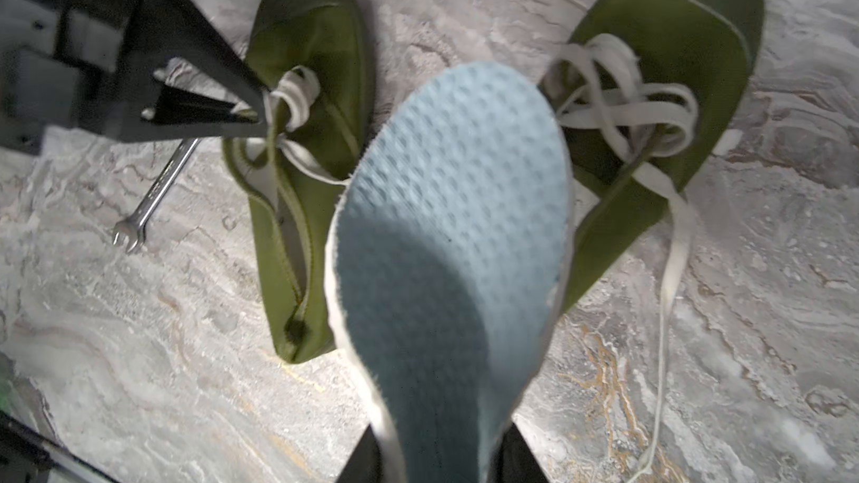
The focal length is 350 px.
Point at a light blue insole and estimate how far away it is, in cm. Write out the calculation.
Location: (446, 207)
Opposite edges: (325, 284), (549, 342)
Size in pixels = √((549 - 325)² + (342 - 284)²) = 231 px
Actual size ≈ 5.6 cm
Depth = focal length × actual size / size in pixels = 350 × 5.6 / 231 = 8.5 cm
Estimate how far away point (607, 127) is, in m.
0.155
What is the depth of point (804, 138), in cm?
21.8
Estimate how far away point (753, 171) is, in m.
0.223
